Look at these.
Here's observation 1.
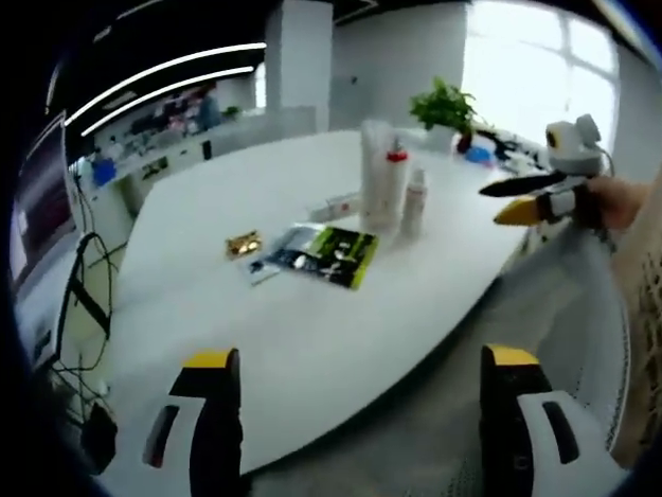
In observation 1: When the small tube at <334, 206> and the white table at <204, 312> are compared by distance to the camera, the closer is the white table.
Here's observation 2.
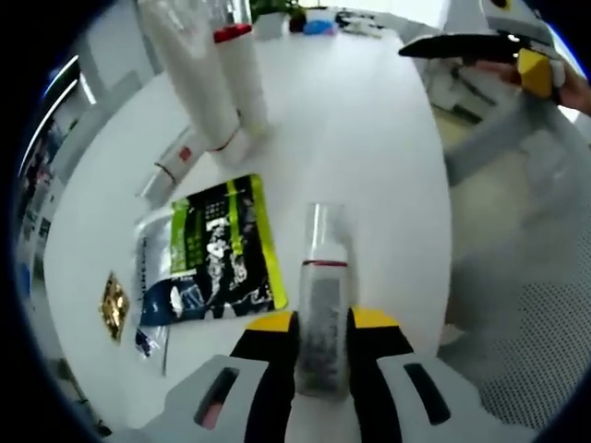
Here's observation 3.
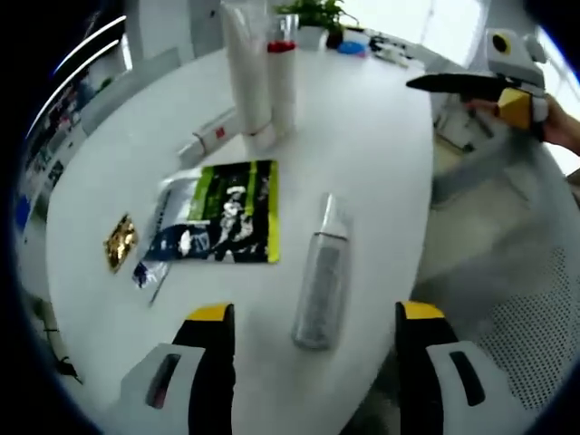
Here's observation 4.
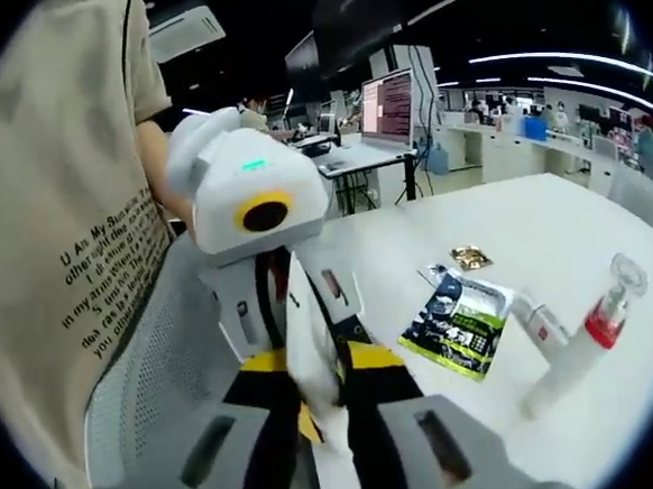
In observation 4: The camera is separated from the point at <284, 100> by 401 centimeters.
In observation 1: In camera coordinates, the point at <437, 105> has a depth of 84 centimeters.
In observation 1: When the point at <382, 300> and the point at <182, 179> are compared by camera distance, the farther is the point at <182, 179>.
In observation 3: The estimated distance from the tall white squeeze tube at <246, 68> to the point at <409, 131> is 28 centimeters.
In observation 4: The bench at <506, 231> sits 39 centimeters from the camera.
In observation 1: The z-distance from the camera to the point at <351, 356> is 21 centimeters.
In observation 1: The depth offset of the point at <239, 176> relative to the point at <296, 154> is -16 centimeters.
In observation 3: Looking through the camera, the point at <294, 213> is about 18 centimeters away.
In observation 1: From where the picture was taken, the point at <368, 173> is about 32 centimeters away.
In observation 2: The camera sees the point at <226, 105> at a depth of 13 centimeters.
